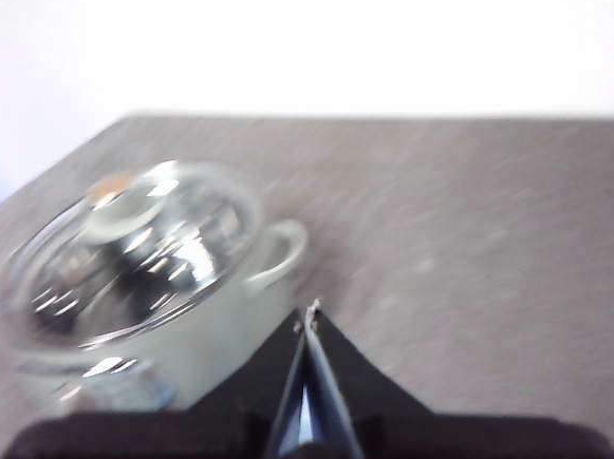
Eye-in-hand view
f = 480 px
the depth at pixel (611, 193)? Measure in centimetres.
Depth: 54.6 centimetres.
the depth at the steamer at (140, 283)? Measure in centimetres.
Depth: 51.5 centimetres.
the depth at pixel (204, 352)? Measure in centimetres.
Depth: 37.8 centimetres.
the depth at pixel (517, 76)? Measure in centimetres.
Depth: 67.7 centimetres.
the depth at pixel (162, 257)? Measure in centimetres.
Depth: 52.3 centimetres.
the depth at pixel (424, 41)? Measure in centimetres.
Depth: 69.6 centimetres.
